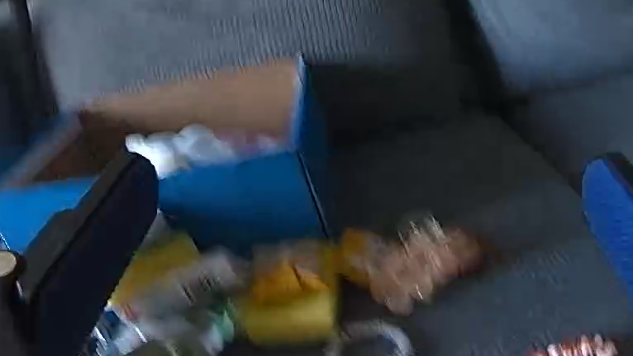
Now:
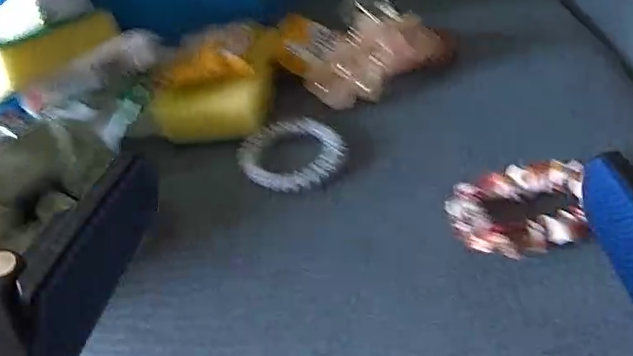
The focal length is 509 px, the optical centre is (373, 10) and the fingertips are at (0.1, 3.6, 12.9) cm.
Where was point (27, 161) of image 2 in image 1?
out of view
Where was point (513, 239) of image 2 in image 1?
out of view
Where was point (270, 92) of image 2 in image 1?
[340, 300]
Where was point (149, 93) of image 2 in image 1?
[236, 308]
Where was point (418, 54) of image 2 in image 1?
[462, 262]
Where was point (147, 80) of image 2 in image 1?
[233, 297]
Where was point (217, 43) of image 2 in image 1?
[291, 262]
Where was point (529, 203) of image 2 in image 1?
out of view
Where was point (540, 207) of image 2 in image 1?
out of view
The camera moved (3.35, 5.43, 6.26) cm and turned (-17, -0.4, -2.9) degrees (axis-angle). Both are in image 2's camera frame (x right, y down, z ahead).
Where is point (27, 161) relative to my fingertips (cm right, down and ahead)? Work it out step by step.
Match in image 1: out of view, so can't triangulate
Estimated depth: about 21.1 cm
Right of the camera: about -18.0 cm
Down from the camera: about 7.9 cm
From the fingertips = (right, down, depth) - fingertips = (-18.0, 7.9, 21.1) - (0.1, 3.6, 12.9) = (-18.1, 4.3, 8.2) cm
Would the fingertips close on that exact spot? no
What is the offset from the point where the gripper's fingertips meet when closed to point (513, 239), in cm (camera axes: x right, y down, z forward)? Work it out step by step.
Match in image 1: out of view, so can't triangulate
Estimated depth: about 18.7 cm
Right of the camera: about 5.7 cm
Down from the camera: about 9.4 cm
From the fingertips = (right, down, depth) - fingertips = (5.7, 9.4, 18.7) - (0.1, 3.6, 12.9) = (5.6, 5.8, 5.8) cm
Would the fingertips close on that exact spot? no
